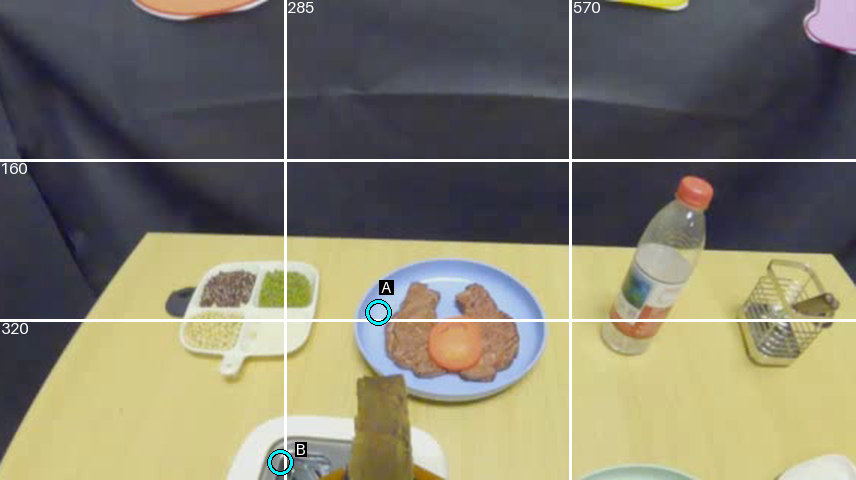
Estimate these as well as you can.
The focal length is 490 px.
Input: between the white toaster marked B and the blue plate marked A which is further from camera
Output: The blue plate
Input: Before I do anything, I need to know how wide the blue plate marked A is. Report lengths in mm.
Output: About 204 millimeters
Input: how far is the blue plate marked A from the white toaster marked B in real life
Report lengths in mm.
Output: About 292 millimeters
